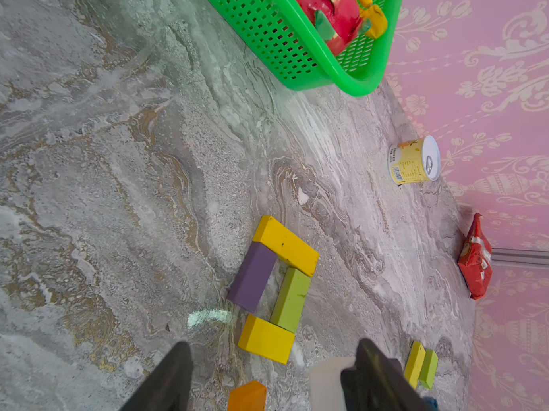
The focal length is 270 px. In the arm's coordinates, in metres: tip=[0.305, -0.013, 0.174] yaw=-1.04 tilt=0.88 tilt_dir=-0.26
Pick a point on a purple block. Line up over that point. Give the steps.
Purple block: at (252, 276)
Where the gripper would land: (144, 285)
Offset right in the picture: about 0.097 m
Offset up in the picture: about -0.001 m
Picture right, in the arm's axes = (cos(yaw), sin(yaw)) = (cos(-1.04), sin(-1.04)) = (0.506, -0.862)
Picture up, in the arm's axes = (-sin(yaw), cos(yaw)) = (0.862, 0.506)
Move = offset right * picture right + offset up * picture up = 0.097 * (0.506, -0.862) + (-0.001) * (0.862, 0.506) = (0.048, -0.084) m
Goal = tip + move = (0.305, -0.013) + (0.048, -0.084) = (0.353, -0.097) m
Distance to move = sqrt(0.048^2 + (-0.084)^2) = 0.097 m
Lined up before the move (within 0.02 m)? 0.097 >= 0.02, so no
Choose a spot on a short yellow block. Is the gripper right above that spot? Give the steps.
Short yellow block: at (265, 338)
Where the gripper would land: (144, 285)
Offset right in the picture: about 0.114 m
Offset up in the picture: about -0.060 m
Picture right, in the arm's axes = (cos(yaw), sin(yaw)) = (cos(-1.04), sin(-1.04)) = (0.506, -0.862)
Picture up, in the arm's axes = (-sin(yaw), cos(yaw)) = (0.862, 0.506)
Move = offset right * picture right + offset up * picture up = 0.114 * (0.506, -0.862) + (-0.060) * (0.862, 0.506) = (0.006, -0.129) m
Goal = tip + move = (0.305, -0.013) + (0.006, -0.129) = (0.311, -0.142) m
Distance to move = sqrt(0.006^2 + (-0.129)^2) = 0.129 m
Lined up (within 0.02 m)? 0.129 >= 0.02, so no
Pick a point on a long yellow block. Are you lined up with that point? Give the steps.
Long yellow block: at (286, 245)
Where the gripper would land: (144, 285)
Offset right in the picture: about 0.143 m
Offset up in the picture: about 0.026 m
Picture right, in the arm's axes = (cos(yaw), sin(yaw)) = (cos(-1.04), sin(-1.04)) = (0.506, -0.862)
Picture up, in the arm's axes = (-sin(yaw), cos(yaw)) = (0.862, 0.506)
Move = offset right * picture right + offset up * picture up = 0.143 * (0.506, -0.862) + 0.026 * (0.862, 0.506) = (0.095, -0.110) m
Goal = tip + move = (0.305, -0.013) + (0.095, -0.110) = (0.400, -0.123) m
Distance to move = sqrt(0.095^2 + (-0.110)^2) = 0.145 m
Lined up (within 0.02 m)? 0.145 >= 0.02, so no
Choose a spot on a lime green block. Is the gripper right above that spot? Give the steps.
Lime green block: at (290, 298)
Where the gripper would land: (144, 285)
Offset right in the picture: about 0.150 m
Offset up in the picture: about -0.029 m
Picture right, in the arm's axes = (cos(yaw), sin(yaw)) = (cos(-1.04), sin(-1.04)) = (0.506, -0.862)
Picture up, in the arm's axes = (-sin(yaw), cos(yaw)) = (0.862, 0.506)
Move = offset right * picture right + offset up * picture up = 0.150 * (0.506, -0.862) + (-0.029) * (0.862, 0.506) = (0.051, -0.144) m
Goal = tip + move = (0.305, -0.013) + (0.051, -0.144) = (0.356, -0.157) m
Distance to move = sqrt(0.051^2 + (-0.144)^2) = 0.153 m
Lined up (within 0.02 m)? 0.153 >= 0.02, so no
